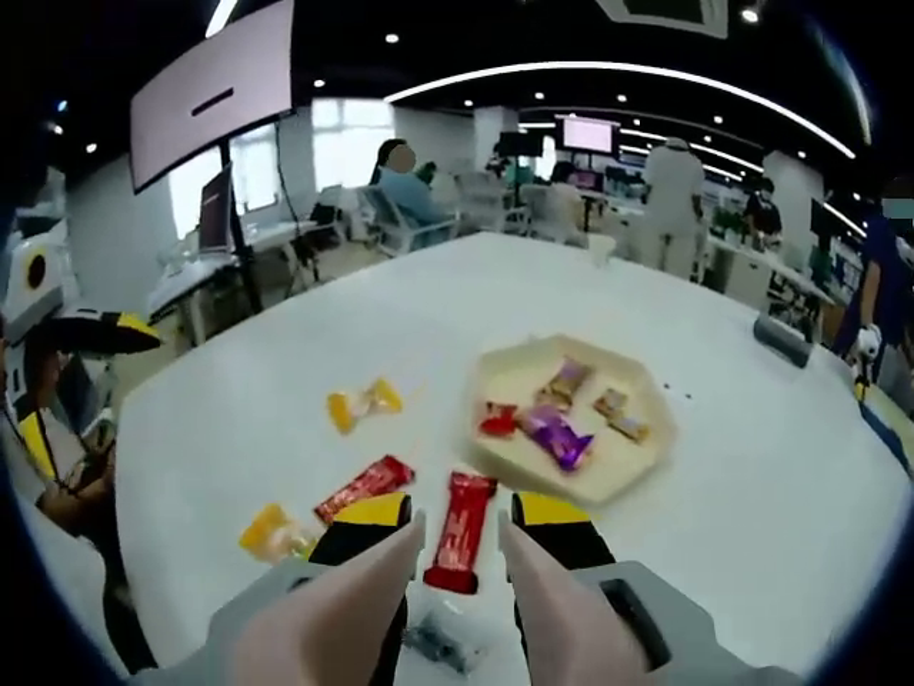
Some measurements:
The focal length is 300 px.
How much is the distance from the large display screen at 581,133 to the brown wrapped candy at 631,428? 281.9 cm
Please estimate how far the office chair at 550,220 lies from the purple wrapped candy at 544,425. 216.6 cm
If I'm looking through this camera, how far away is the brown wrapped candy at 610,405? 28.1 cm
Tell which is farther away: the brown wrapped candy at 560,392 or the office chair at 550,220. the office chair
